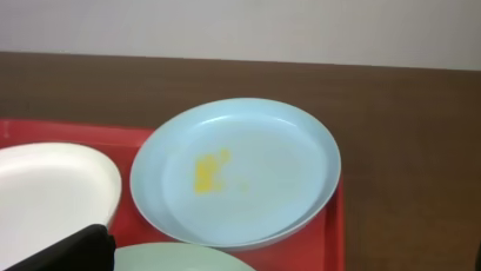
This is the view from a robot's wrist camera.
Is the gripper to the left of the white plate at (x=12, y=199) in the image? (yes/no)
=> No.
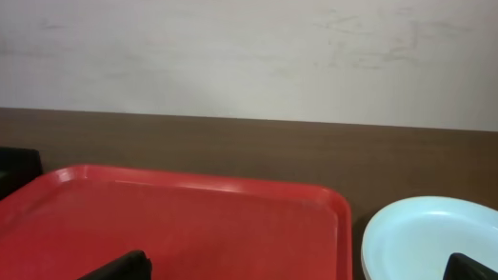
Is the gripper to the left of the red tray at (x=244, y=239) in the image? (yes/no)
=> No.
